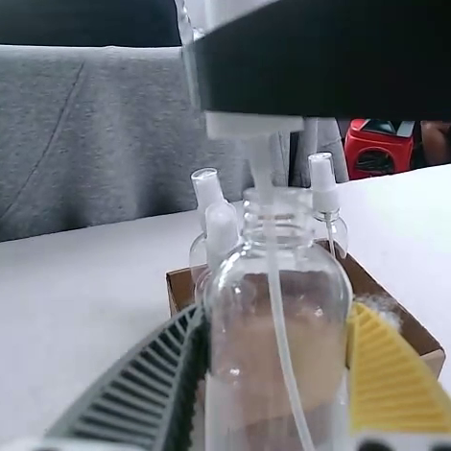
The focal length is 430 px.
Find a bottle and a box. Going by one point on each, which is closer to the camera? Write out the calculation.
Bottle: at (249, 412), depth ≈ 11.8 cm
Box: at (418, 338), depth ≈ 31.2 cm
Compare the depths: 11.8 < 31.2
Closer: bottle
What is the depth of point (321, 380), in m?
0.12
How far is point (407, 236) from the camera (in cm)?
49.5
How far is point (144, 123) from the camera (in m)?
0.48
